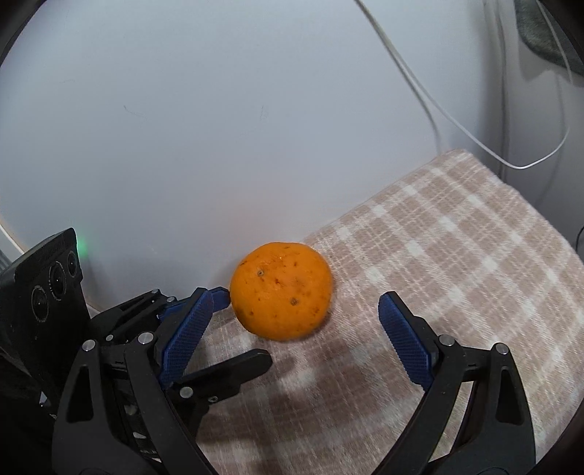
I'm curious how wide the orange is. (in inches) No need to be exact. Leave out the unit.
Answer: 3
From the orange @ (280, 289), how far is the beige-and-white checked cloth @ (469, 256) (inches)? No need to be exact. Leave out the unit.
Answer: 5
